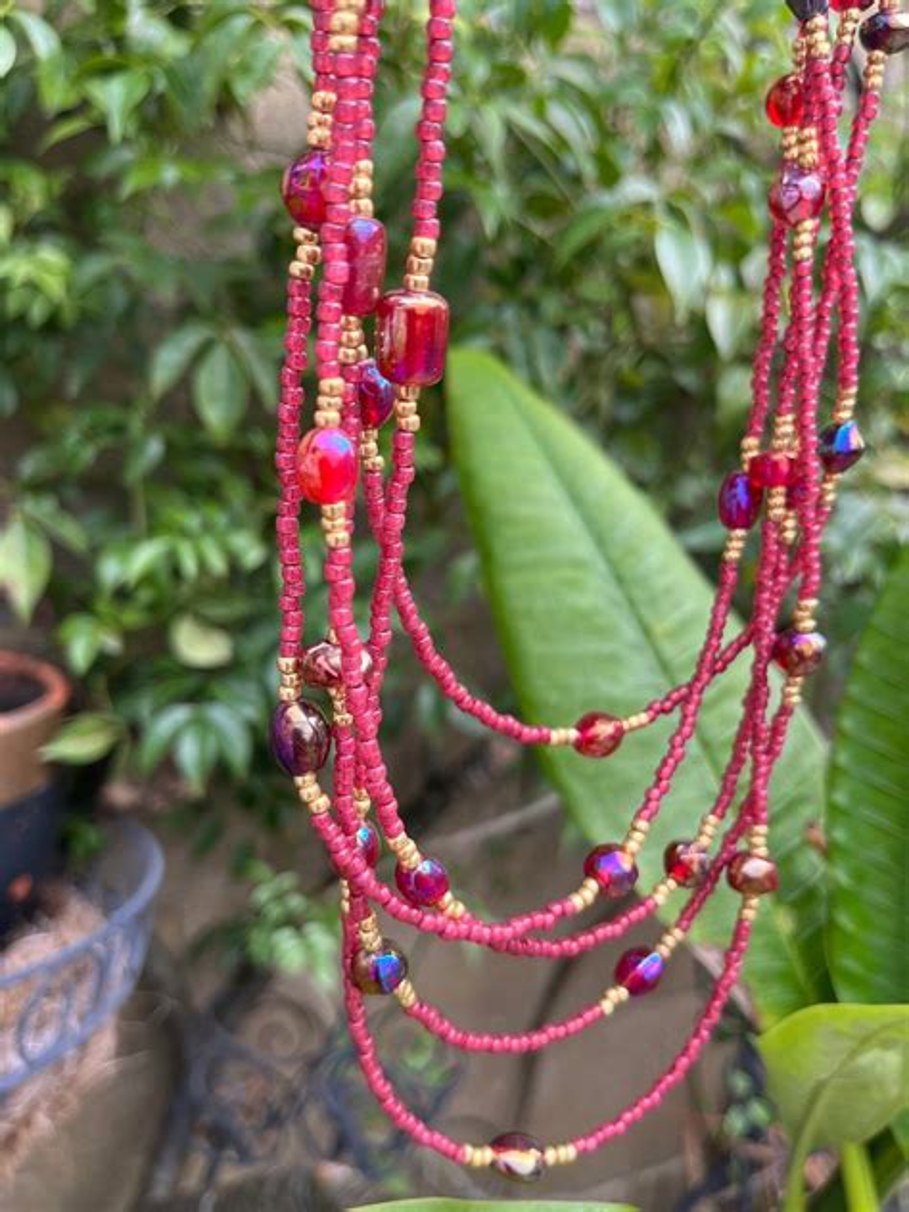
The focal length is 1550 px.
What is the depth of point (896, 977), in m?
0.284
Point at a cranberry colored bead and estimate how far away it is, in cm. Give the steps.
Pixel: (365, 265)
Edges: (361, 315), (367, 217)
Apparent size = sqrt((367 - 361)^2 + (315 - 217)^2) = 98 px
Physical size ≈ 1.2 cm
Depth = focal length * physical size / apparent size = 1550 * 1.2 / 98 = 19.0 cm
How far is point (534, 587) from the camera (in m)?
0.310
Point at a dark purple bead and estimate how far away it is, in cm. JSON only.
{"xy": [300, 737], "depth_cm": 20.8}
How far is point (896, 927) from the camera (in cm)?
28.7
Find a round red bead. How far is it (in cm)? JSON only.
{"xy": [326, 466], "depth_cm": 19.0}
